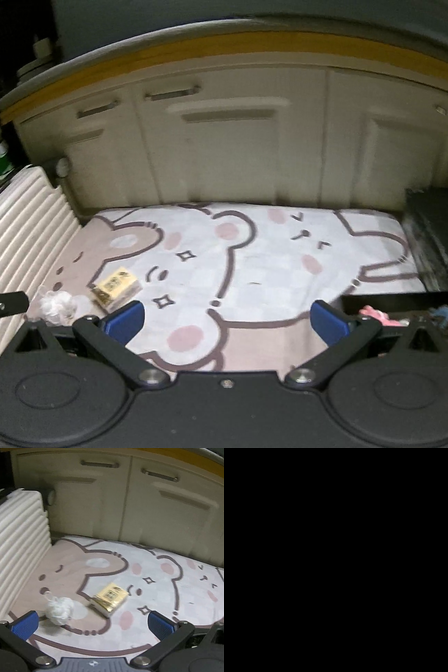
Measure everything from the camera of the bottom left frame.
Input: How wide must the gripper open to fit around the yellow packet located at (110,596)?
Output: 2.9 in
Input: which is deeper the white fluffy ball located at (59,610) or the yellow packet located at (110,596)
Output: the yellow packet
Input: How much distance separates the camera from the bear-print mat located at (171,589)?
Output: 16.7 in
